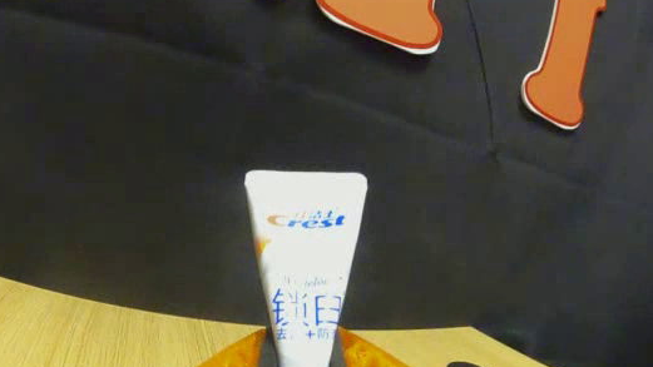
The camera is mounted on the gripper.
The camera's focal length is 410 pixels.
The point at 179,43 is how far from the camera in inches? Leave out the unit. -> 14.6
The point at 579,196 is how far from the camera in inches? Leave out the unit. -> 26.5
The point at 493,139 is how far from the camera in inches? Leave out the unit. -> 21.7
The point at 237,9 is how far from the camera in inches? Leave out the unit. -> 15.0
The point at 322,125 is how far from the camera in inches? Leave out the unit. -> 17.8
